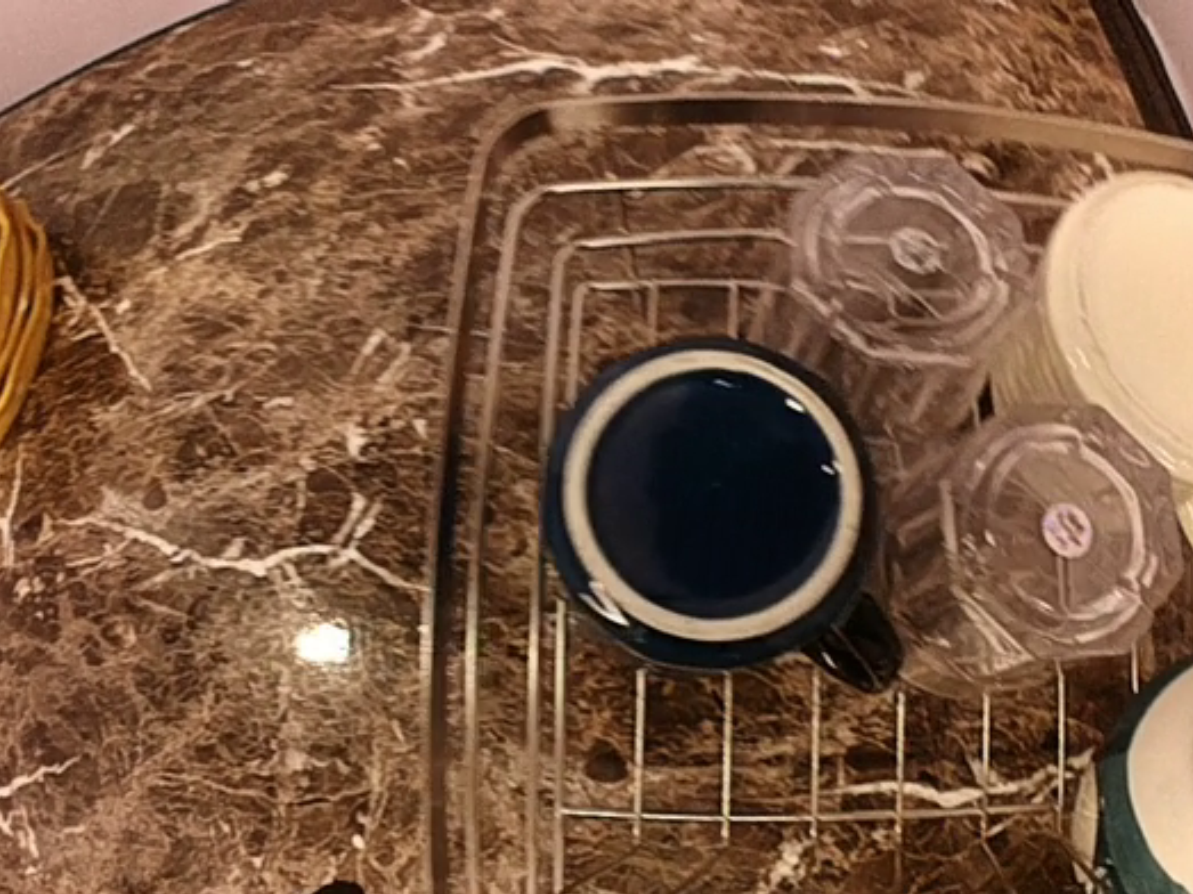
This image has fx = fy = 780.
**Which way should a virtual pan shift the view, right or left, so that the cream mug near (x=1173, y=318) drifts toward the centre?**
right

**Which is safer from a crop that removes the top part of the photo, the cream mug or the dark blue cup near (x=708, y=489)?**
the dark blue cup

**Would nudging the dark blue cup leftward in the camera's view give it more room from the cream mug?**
yes

